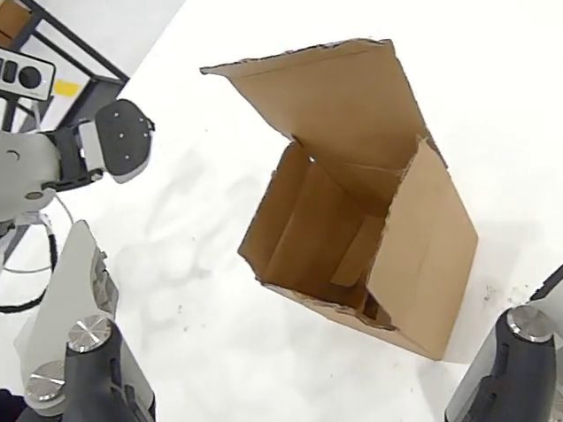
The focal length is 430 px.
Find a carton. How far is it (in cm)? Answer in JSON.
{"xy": [418, 240], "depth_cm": 19.6}
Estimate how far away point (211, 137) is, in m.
0.464
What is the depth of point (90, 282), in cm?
9.8
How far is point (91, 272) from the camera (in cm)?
10.1
